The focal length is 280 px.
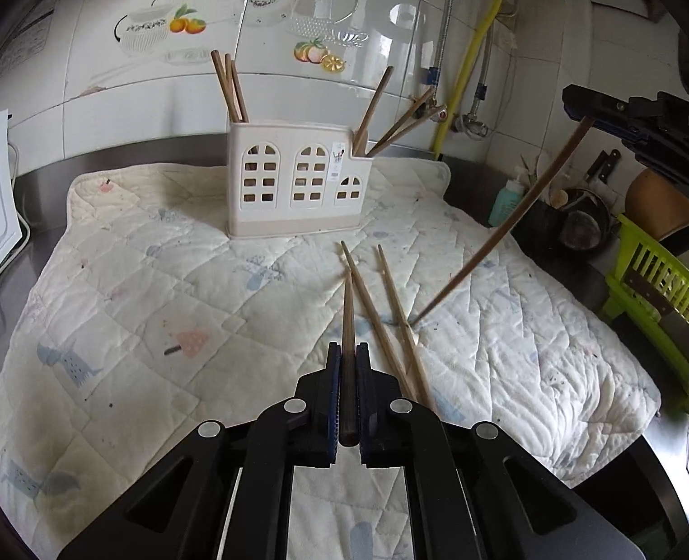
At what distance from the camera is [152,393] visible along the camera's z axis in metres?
0.145

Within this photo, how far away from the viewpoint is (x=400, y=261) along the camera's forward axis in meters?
0.346

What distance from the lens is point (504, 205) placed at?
0.543 meters

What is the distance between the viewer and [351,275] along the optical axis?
0.987ft

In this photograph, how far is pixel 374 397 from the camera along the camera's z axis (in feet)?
0.279

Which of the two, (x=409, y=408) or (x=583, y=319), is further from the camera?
(x=583, y=319)

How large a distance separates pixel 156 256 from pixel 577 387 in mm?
487

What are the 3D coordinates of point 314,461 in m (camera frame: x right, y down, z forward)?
(-0.008, 0.050, 0.064)

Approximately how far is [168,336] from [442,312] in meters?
0.257

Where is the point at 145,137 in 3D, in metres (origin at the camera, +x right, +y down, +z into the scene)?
(-0.339, -0.241, 0.336)

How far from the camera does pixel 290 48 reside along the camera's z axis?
34.8cm

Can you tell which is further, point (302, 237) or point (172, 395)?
point (302, 237)

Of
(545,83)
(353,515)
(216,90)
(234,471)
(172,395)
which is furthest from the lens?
(545,83)

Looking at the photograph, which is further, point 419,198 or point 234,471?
point 419,198

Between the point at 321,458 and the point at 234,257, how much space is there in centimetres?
26.7

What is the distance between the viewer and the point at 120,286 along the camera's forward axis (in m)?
0.218

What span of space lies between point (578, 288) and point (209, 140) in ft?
2.384

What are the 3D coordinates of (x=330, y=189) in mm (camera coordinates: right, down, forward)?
(-18, -118, 348)

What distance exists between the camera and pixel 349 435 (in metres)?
0.083

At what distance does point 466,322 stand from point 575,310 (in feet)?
0.786

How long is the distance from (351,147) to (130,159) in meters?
0.365

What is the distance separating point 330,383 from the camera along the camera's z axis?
93 millimetres

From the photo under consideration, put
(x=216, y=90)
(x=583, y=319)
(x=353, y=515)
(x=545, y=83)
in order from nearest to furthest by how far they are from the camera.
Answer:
1. (x=353, y=515)
2. (x=583, y=319)
3. (x=216, y=90)
4. (x=545, y=83)
